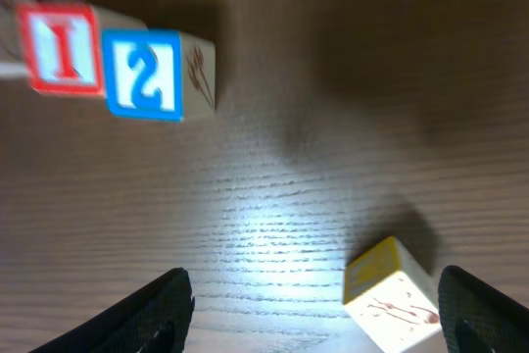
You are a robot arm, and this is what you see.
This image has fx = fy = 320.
Prompt: For a robot that picked up the red-bordered block at pixel x=60, y=30, which way would it carry it to reach the blue-bordered block at pixel x=142, y=60, left or right in the frame?
Response: right

Prompt: up or down in the image to move the gripper away from the blue-bordered block at pixel x=142, y=60?
Response: down

